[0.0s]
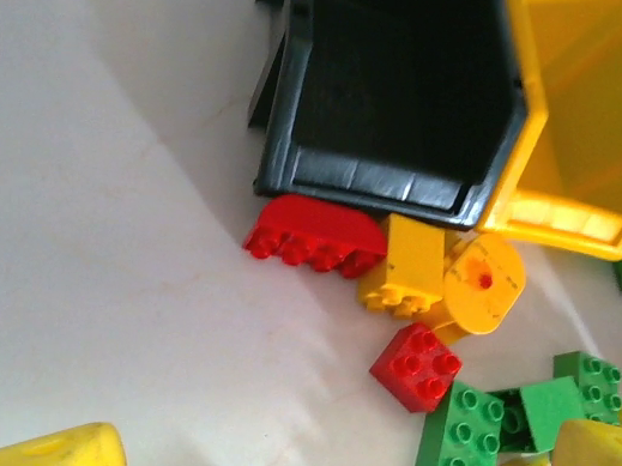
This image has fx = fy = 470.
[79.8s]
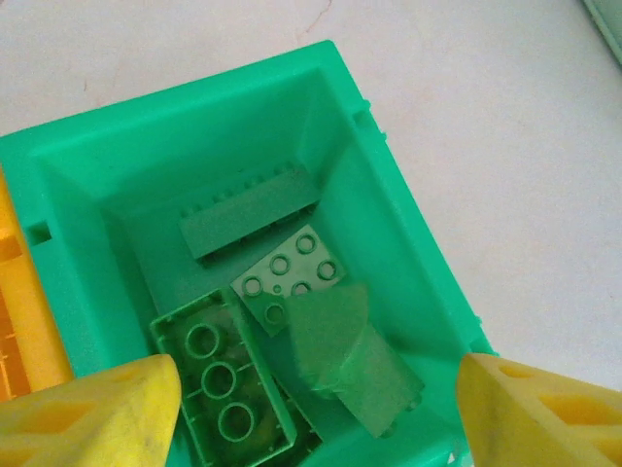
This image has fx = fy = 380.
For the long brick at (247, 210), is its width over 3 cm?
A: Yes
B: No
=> B
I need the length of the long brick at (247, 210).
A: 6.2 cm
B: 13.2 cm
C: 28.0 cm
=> A
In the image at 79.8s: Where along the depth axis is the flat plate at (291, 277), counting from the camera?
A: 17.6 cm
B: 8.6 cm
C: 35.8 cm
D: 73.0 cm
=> A
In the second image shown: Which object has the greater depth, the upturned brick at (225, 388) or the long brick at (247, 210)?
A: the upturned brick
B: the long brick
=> B
